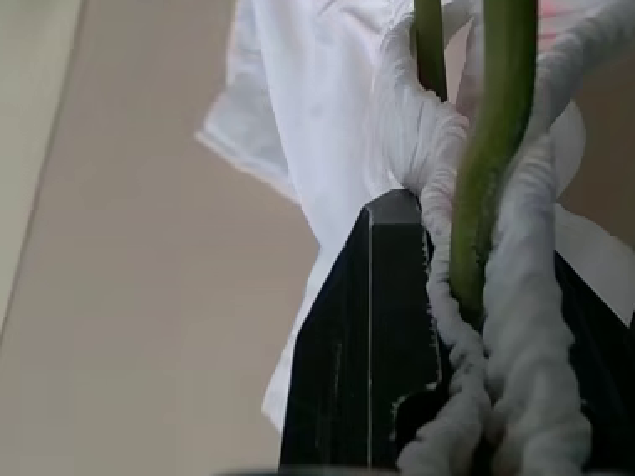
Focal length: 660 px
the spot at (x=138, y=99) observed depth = 46.8 centimetres
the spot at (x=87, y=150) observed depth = 49.5 centimetres
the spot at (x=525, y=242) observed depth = 6.4 centimetres
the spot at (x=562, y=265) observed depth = 6.5 centimetres
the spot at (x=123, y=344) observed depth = 45.9 centimetres
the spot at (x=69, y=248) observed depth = 49.9 centimetres
